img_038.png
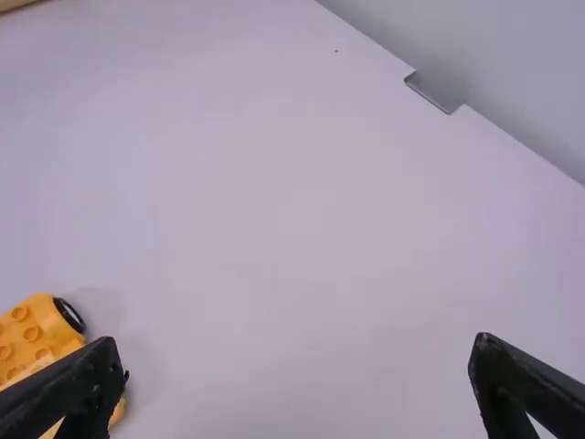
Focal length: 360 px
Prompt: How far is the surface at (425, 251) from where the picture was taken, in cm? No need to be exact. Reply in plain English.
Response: Estimated at 29cm.

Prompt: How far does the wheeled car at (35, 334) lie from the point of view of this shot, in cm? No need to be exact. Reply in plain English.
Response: 20cm or so.

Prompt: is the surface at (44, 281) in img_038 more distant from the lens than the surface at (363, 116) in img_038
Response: no

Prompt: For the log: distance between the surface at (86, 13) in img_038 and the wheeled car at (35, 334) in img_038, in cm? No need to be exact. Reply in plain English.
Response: Straight line: 35cm.

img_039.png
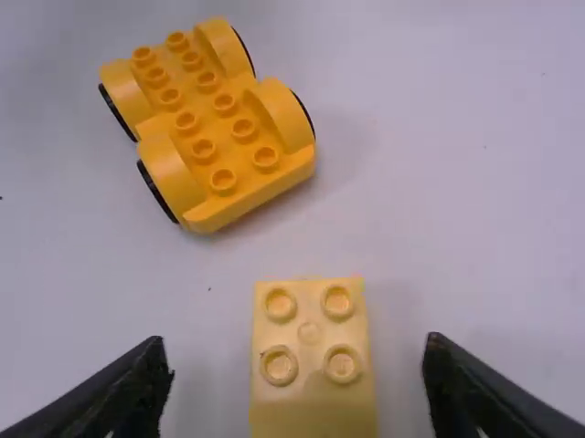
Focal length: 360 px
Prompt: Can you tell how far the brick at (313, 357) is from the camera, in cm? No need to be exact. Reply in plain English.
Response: Maybe 9cm.

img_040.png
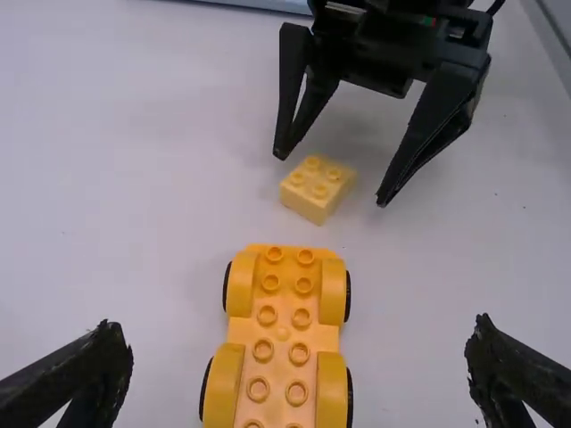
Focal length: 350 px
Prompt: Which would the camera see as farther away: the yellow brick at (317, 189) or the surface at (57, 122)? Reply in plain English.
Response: That would be the surface at (57, 122).

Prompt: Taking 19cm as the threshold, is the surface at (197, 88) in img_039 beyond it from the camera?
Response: no

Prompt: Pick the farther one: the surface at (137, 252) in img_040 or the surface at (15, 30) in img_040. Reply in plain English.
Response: The surface at (15, 30) in img_040 is further away.

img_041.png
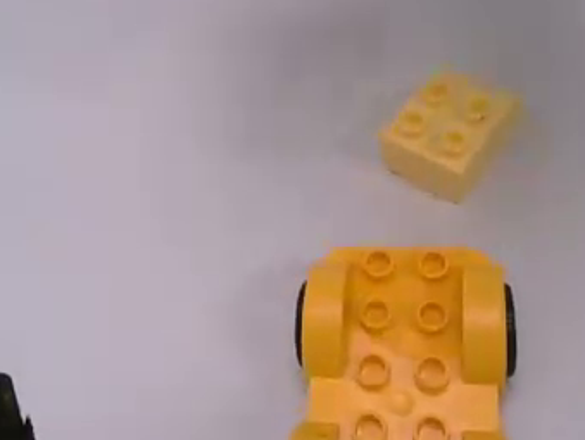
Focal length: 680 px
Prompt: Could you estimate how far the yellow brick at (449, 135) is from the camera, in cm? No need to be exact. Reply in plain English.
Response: Around 22cm.

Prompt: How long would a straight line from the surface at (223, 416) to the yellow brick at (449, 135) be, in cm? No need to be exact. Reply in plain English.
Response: About 11cm.

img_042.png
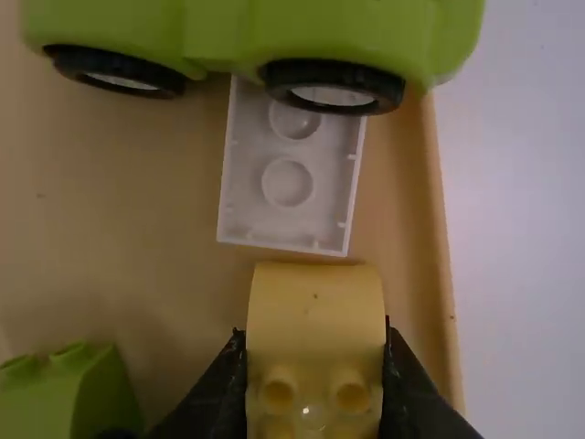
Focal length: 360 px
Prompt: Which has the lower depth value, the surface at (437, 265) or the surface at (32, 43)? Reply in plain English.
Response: The surface at (32, 43) is closest.

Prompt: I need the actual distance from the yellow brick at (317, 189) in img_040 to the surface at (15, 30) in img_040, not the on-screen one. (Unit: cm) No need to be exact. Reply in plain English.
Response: It's about 37cm.

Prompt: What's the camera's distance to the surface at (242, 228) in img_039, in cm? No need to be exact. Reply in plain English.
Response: About 14cm.

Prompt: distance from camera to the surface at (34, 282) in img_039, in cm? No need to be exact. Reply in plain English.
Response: About 13cm.

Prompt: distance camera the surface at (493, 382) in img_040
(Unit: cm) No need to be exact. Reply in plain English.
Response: Maybe 8cm.

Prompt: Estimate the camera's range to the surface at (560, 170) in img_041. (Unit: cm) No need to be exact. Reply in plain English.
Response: I'd estimate 23cm.

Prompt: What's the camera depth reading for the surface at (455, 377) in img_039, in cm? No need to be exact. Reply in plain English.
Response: About 7cm from the camera.

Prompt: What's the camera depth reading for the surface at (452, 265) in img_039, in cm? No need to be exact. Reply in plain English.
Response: It's about 12cm away.

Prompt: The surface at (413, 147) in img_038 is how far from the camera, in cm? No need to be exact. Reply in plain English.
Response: It's roughly 35cm from the lens.

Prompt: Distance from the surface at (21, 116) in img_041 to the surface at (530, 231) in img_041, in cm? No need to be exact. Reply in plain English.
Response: About 21cm, straight-line.

